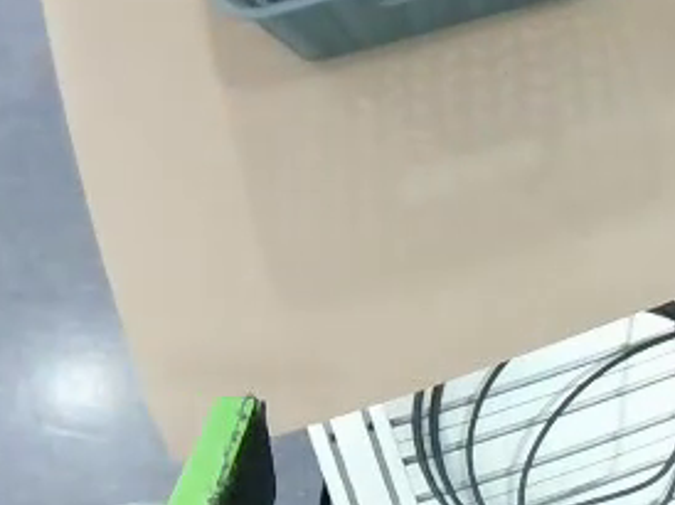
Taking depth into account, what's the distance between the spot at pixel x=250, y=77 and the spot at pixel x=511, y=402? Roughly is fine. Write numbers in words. Thirty centimetres
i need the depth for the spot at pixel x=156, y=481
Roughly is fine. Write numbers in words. One hundred forty-seven centimetres
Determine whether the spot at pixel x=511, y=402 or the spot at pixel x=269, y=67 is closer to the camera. The spot at pixel x=269, y=67
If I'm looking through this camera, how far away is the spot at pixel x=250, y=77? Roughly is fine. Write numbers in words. Fifty-two centimetres
